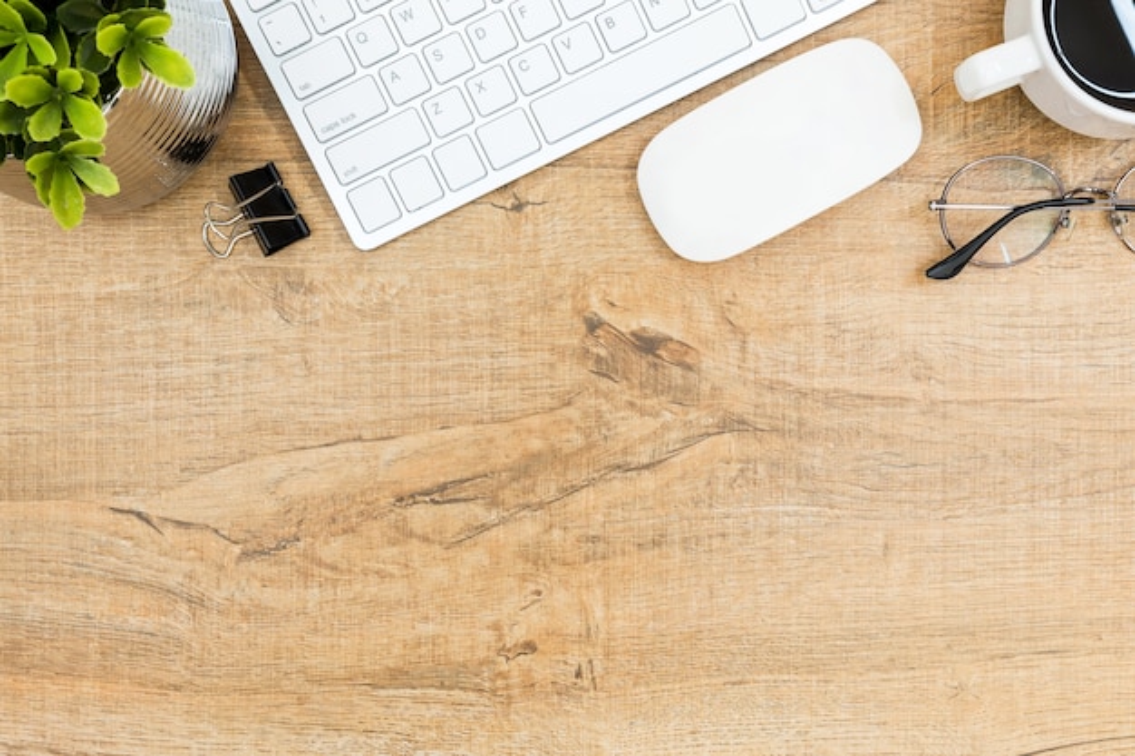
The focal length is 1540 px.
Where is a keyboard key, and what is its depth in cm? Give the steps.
Pixel: (378, 145)
Edge pixels: (332, 167), (423, 126)
Apparent size = sqrt((423 - 332)**2 + (167 - 126)**2) = 100 px
Physical size ~ 3.7 cm
Depth = focal length * physical size / apparent size = 1540 * 3.7 / 100 = 57.0 cm
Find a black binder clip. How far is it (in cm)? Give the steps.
Pixel: (254, 214)
Edge pixels: (202, 231), (294, 203)
Apparent size = sqrt((294 - 202)**2 + (231 - 203)**2) = 96 px
Physical size ~ 3.6 cm
Depth = focal length * physical size / apparent size = 1540 * 3.6 / 96 = 57.8 cm
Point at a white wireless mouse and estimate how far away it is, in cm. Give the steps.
Pixel: (776, 149)
Edge pixels: (653, 218), (907, 84)
Apparent size = sqrt((907 - 653)**2 + (218 - 84)**2) = 287 px
Physical size ~ 10.7 cm
Depth = focal length * physical size / apparent size = 1540 * 10.7 / 287 = 57.4 cm
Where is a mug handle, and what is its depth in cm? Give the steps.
Pixel: (996, 67)
Edge pixels: (958, 87), (1036, 49)
Apparent size = sqrt((1036 - 958)**2 + (87 - 49)**2) = 87 px
Physical size ~ 3.1 cm
Depth = focal length * physical size / apparent size = 1540 * 3.1 / 87 = 54.9 cm
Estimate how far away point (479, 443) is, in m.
0.59
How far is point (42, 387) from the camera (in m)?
0.59
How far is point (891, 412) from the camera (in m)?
0.59
